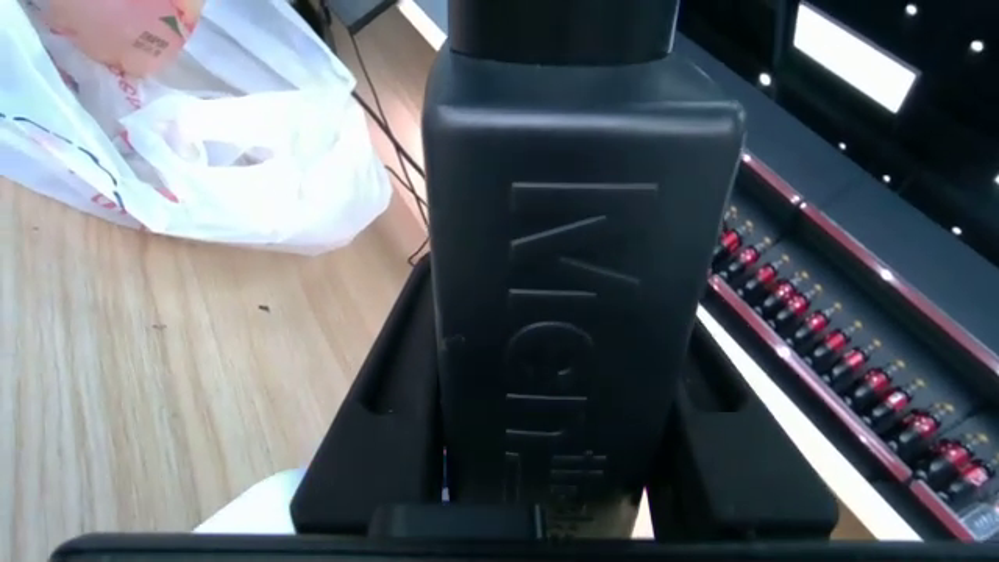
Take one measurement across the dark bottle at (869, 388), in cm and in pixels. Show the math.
Real span ≈ 21.1 cm
Edges: (851, 408), (898, 360)
Span in the image = √((898 - 851)² + (408 - 360)²) = 67 px
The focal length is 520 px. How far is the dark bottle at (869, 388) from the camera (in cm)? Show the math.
Depth = focal length · real span / span in the image = 520 · 21.1 / 67 = 163.8 cm
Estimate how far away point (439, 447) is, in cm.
8.3
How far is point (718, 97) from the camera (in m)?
0.06
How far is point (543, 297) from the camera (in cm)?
6.6
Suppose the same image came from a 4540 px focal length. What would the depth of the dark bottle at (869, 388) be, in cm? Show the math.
Depth = focal length · real span / span in the image = 4540 · 21.1 / 67 = 1429.8 cm
